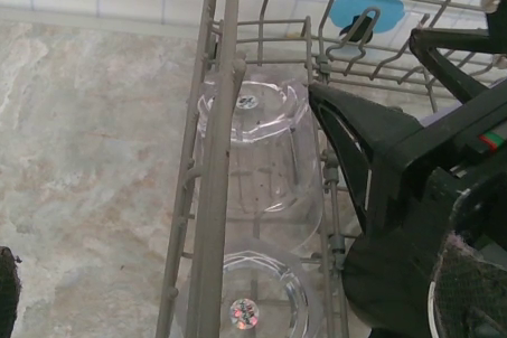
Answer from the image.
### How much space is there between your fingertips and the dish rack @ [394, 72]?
About 0.446 m

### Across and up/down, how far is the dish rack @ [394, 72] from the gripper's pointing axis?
0.189 m to the right; 0.106 m down

